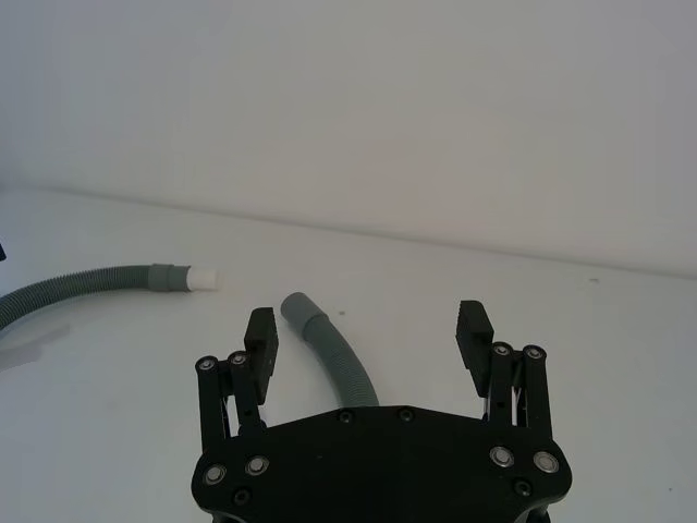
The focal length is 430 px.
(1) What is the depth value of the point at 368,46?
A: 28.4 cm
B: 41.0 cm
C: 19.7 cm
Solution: B
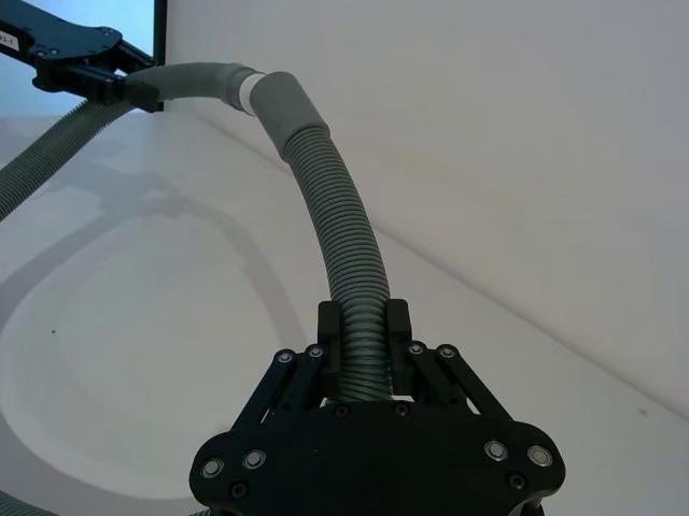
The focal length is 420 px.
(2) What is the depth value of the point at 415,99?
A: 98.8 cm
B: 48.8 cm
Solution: B
